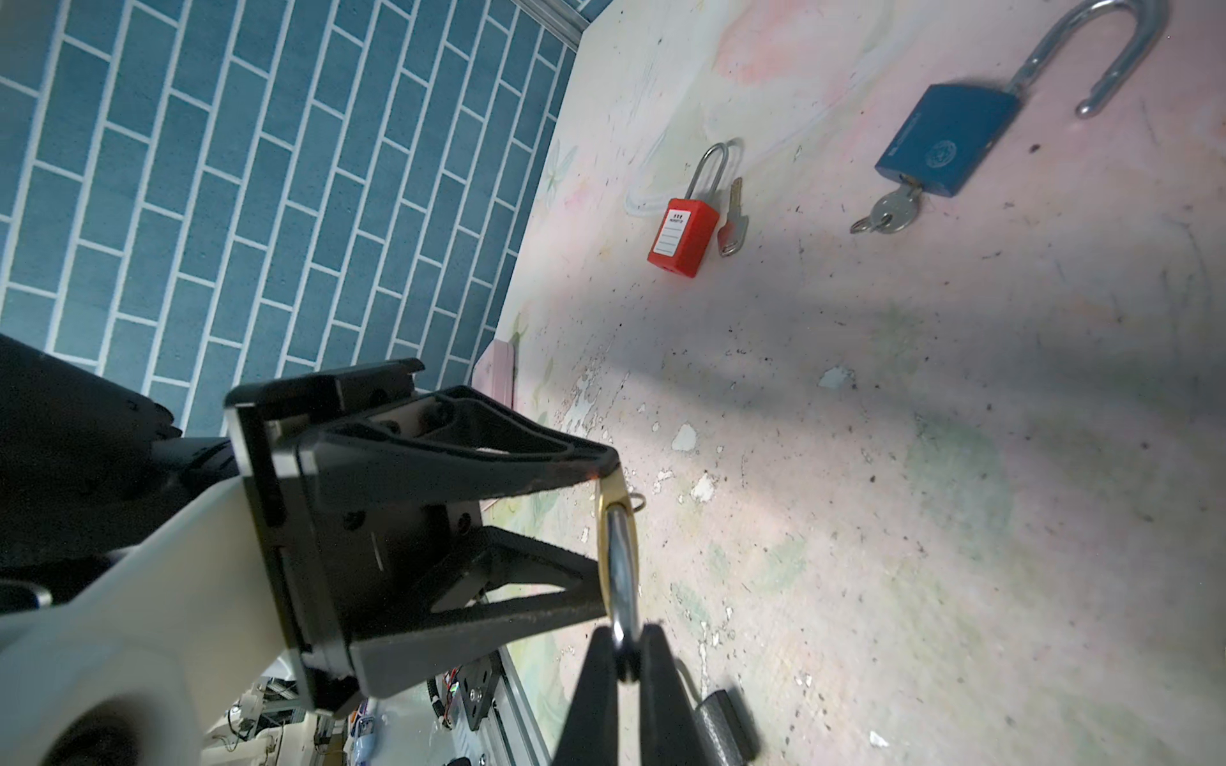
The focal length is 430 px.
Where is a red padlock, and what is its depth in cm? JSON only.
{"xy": [687, 227], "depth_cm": 29.7}
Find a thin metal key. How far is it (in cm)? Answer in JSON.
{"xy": [896, 209], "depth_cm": 19.3}
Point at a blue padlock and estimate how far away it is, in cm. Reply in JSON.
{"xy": [960, 118], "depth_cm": 17.4}
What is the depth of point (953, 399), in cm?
16.6
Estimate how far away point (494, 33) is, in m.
0.65
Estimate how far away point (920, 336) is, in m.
0.18
